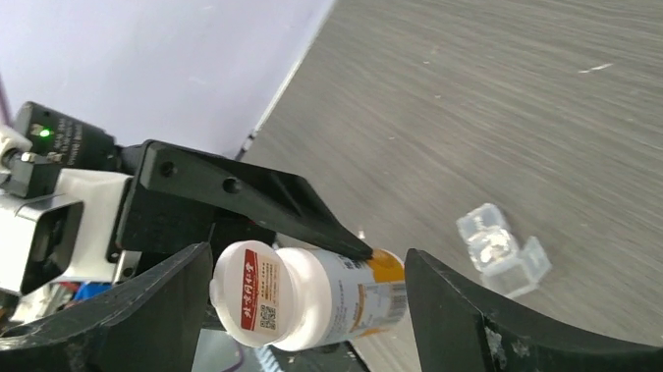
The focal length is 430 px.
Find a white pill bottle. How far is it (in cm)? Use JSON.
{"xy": [300, 299], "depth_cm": 18.7}
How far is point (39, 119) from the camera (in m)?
0.248
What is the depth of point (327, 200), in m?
0.587
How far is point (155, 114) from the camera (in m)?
0.735
